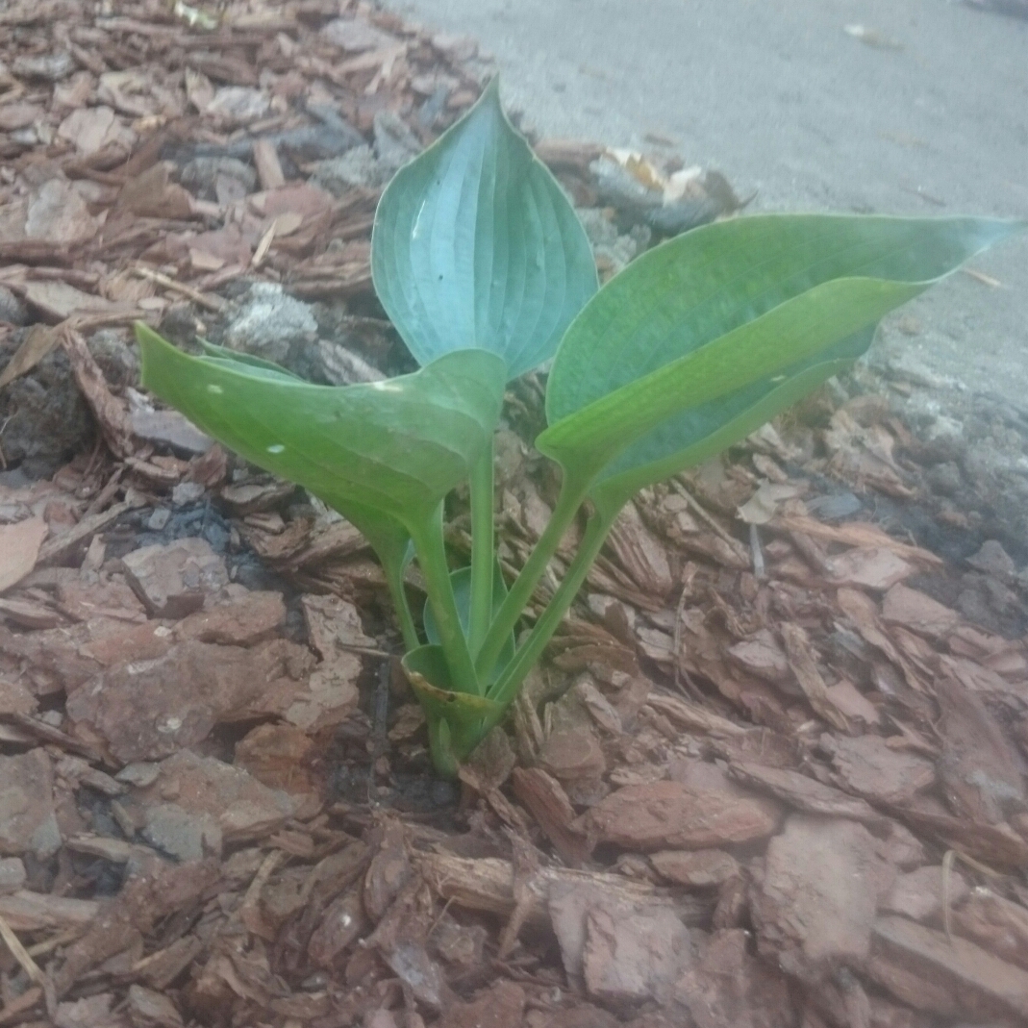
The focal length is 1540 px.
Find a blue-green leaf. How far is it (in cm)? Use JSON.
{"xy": [730, 330], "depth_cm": 44.5}
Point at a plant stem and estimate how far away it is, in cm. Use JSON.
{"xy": [552, 613], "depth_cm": 50.6}
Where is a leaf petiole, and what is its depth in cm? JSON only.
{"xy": [531, 574], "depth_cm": 49.3}
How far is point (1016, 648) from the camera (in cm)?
58.3
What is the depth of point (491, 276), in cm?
51.7
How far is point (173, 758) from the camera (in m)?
0.493
